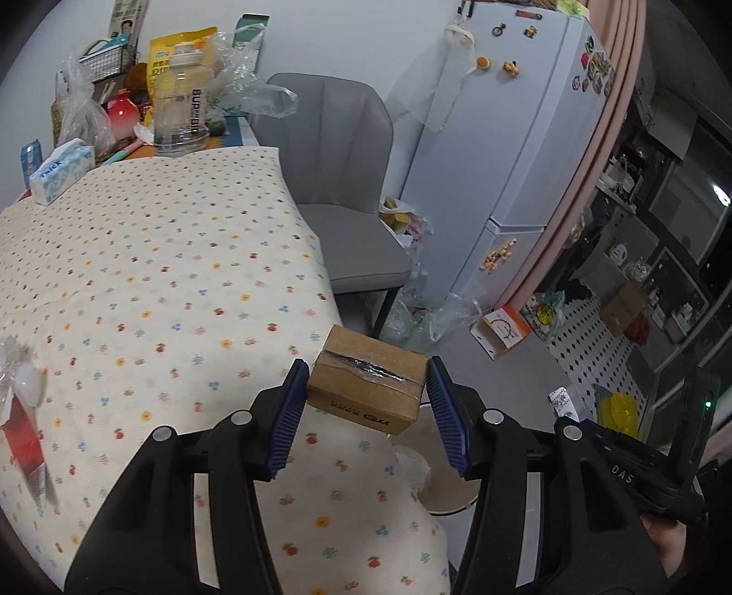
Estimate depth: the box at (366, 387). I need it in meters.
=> 0.105
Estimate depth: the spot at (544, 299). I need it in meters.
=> 1.455
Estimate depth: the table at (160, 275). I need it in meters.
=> 0.206
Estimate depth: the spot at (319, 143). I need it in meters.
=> 0.834
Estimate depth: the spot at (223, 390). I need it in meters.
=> 0.159
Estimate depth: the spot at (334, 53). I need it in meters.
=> 0.705
